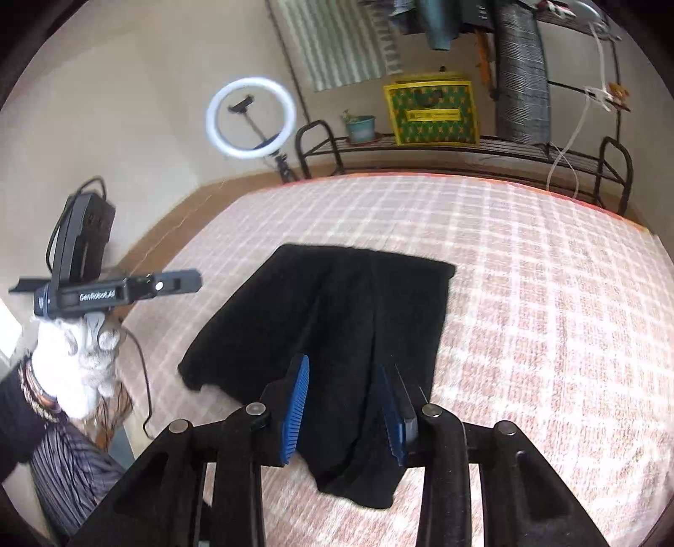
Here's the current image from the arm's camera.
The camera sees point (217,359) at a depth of 27 cm.
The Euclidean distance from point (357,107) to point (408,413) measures 137 cm.
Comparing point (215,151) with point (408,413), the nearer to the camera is point (408,413).
